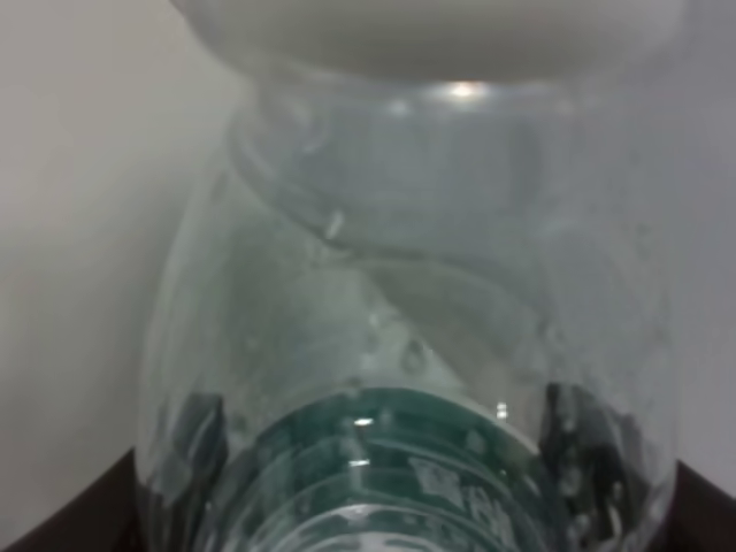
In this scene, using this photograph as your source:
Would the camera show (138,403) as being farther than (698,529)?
Yes

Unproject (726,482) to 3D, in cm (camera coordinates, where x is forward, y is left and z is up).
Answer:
(26.6, -13.7, -7.7)

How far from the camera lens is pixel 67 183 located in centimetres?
27.6

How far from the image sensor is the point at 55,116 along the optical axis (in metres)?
0.29

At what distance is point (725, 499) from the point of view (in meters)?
0.08

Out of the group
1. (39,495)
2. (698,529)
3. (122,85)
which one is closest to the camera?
(698,529)

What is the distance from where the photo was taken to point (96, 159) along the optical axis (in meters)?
0.29

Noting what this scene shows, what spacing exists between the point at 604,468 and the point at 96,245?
0.22 metres

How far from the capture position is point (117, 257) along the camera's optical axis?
0.26 meters

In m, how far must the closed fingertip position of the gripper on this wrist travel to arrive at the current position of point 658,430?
0.19

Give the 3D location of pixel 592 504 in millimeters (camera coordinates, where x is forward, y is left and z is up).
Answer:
(104, -34, -33)

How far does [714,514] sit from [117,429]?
192 mm

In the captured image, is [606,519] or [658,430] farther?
[658,430]

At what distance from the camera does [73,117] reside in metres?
0.29

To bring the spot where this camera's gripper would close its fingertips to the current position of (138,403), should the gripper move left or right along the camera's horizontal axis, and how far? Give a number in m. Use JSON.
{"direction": "left", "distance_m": 0.081}

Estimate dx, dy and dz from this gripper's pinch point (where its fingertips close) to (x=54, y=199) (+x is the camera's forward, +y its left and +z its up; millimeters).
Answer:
(150, 125, 62)

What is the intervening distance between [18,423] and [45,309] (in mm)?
43

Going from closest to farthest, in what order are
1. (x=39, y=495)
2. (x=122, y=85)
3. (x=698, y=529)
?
1. (x=698, y=529)
2. (x=39, y=495)
3. (x=122, y=85)

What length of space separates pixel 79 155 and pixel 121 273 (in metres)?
0.06

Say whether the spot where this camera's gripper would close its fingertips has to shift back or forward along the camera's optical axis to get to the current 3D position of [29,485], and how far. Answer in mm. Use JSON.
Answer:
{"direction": "forward", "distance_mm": 89}

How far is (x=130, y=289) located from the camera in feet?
0.85

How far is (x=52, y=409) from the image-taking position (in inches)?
8.83

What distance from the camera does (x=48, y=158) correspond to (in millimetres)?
279

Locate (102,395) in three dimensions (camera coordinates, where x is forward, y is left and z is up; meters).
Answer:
(0.233, 0.088, -0.038)

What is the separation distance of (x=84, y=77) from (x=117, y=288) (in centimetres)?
10.8

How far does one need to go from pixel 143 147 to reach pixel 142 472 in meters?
0.23
